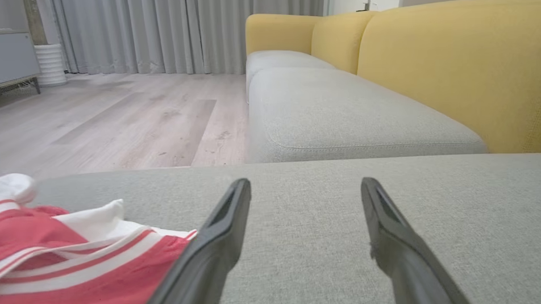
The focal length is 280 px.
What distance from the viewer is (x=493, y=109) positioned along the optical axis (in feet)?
2.12

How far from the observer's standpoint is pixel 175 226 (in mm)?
271

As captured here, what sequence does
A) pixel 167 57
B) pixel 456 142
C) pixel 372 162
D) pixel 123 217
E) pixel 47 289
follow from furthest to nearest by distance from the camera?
pixel 167 57, pixel 456 142, pixel 372 162, pixel 123 217, pixel 47 289

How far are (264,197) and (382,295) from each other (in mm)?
163

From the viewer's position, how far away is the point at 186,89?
2.70 metres

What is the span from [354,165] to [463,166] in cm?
16.8

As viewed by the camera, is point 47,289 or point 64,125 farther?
point 64,125

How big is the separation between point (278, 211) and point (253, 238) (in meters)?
0.04

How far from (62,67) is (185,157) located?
234.4 cm

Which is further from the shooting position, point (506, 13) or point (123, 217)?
point (506, 13)

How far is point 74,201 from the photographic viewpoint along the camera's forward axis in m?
0.32

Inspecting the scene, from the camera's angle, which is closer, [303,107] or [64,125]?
[303,107]

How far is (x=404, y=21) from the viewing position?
1108mm

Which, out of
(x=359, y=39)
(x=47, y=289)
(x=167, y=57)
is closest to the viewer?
(x=47, y=289)

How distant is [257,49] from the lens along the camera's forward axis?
2763 millimetres

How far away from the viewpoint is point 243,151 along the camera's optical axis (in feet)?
4.60

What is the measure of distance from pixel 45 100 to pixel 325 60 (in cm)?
216.4

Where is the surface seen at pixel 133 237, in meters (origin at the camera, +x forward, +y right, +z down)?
(0.193, -0.091, 0.057)

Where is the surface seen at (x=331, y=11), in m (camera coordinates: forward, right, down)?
(3.069, 0.677, -1.560)

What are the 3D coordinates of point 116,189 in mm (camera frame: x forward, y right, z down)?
(344, -179, 44)

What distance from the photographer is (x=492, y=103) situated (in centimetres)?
65.2

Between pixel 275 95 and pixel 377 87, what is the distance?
1.419 ft

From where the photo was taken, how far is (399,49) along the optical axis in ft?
3.69
